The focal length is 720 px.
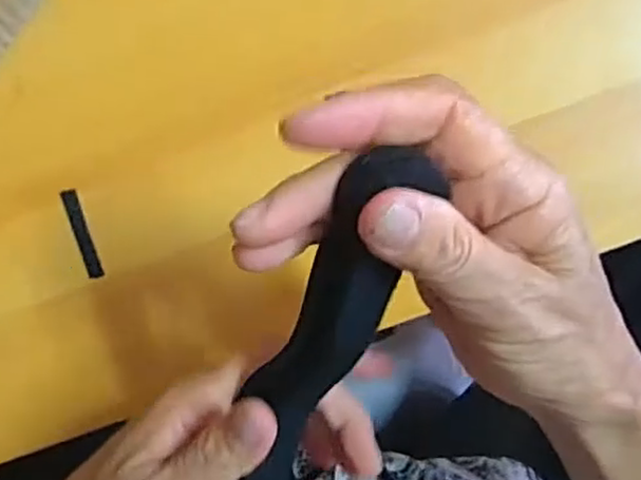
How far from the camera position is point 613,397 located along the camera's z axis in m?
0.242

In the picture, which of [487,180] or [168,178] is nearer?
[487,180]

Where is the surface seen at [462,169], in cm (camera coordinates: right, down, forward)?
(3.9, -1.9, 21.4)

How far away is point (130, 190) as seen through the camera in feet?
1.242

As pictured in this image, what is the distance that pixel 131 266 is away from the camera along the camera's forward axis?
0.378 meters

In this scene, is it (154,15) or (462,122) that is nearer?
(462,122)

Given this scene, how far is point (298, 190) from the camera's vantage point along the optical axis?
0.677 ft

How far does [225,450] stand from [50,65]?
236 mm

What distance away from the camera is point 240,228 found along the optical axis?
0.662ft

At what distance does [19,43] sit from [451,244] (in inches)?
10.73

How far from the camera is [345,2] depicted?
14.56 inches

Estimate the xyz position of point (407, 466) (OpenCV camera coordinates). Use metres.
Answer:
(0.046, 0.121, 0.376)

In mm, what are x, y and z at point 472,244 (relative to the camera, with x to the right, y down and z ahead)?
(42, 2, 209)

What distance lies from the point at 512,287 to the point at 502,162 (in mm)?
36

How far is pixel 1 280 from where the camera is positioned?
0.376 metres

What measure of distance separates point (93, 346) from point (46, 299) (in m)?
0.035

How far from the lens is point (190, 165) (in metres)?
0.380

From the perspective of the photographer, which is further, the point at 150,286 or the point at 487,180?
the point at 150,286

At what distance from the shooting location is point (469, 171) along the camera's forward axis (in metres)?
0.215

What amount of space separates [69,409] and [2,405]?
38 mm
